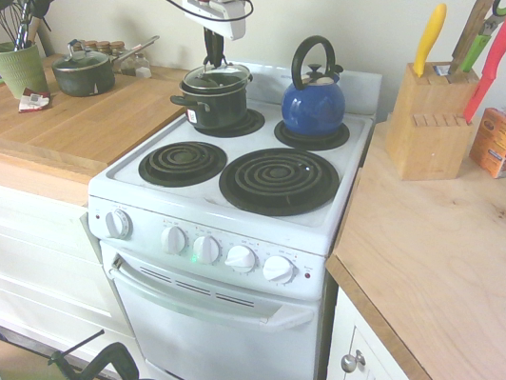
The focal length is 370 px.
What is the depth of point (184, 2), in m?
0.858
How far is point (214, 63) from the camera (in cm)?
89.4
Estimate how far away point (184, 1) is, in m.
0.859
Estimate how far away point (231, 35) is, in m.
0.778
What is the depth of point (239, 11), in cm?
76.0
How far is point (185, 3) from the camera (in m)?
0.857
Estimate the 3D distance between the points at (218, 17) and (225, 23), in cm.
2.7
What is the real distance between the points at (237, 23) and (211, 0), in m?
0.070
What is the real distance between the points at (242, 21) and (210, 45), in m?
0.129
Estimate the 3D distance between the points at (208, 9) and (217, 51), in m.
0.098
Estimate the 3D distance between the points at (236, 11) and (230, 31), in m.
0.041
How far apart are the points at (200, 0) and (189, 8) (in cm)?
7.9
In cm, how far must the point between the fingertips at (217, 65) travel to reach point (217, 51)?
4.5
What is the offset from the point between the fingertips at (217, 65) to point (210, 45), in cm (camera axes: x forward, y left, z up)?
-3.9, 0.9, 3.6
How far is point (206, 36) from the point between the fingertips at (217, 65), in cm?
7.2
